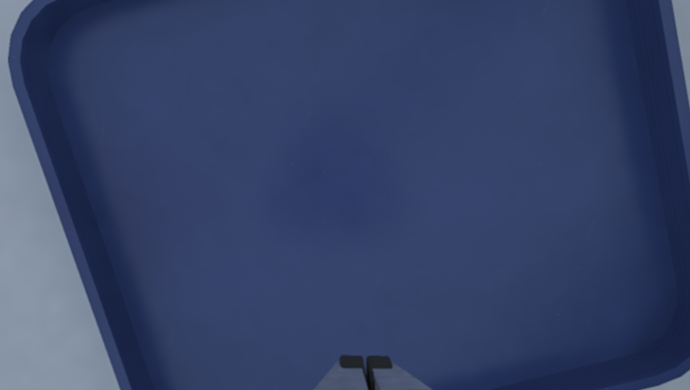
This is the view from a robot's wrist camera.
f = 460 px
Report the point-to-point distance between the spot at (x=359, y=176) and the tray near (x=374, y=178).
Around 0.7 cm, point to point.
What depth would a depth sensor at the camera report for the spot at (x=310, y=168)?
22.3 cm from the camera.
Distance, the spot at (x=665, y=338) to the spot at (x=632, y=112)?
~11.4 cm
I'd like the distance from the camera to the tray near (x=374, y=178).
Its depth is about 22.5 cm.
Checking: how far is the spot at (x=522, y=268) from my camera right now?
The spot at (x=522, y=268) sits about 23.4 cm away.
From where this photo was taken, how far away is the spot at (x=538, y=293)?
Roughly 23.6 cm.
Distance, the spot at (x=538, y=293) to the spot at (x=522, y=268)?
I'd say 1.6 cm.
